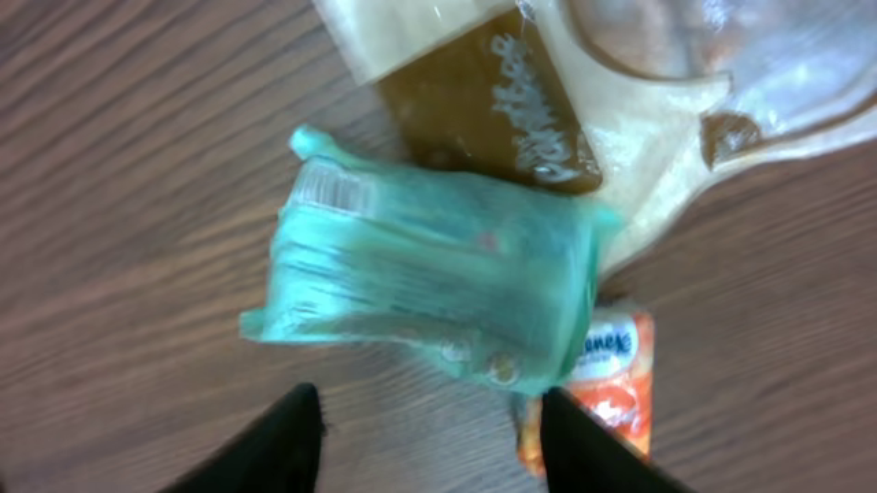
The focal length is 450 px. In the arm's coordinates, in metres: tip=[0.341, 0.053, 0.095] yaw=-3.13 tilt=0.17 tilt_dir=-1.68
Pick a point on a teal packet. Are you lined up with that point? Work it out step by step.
Teal packet: at (436, 260)
Spot straight below the gripper: (431, 294)
Gap right in the image ≈ 0.002 m
Gap up in the image ≈ 0.012 m
Image right, in the arm's axes = (cos(yaw), sin(yaw)) = (cos(-3.13), sin(-3.13)) = (-1.000, -0.012)
Image up, in the arm's axes = (-sin(yaw), cos(yaw)) = (0.012, -1.000)
Move = gap right * image right + gap up * image up = 0.002 * (-1.000, -0.012) + 0.012 * (0.012, -1.000) = (-0.002, -0.012) m
Target = tip + move = (0.341, 0.053) + (-0.002, -0.012) = (0.339, 0.041) m
Distance to move = sqrt((-0.002)^2 + (-0.012)^2) = 0.012 m
Lined up (within 0.02 m)? 0.012 < 0.02, so yes
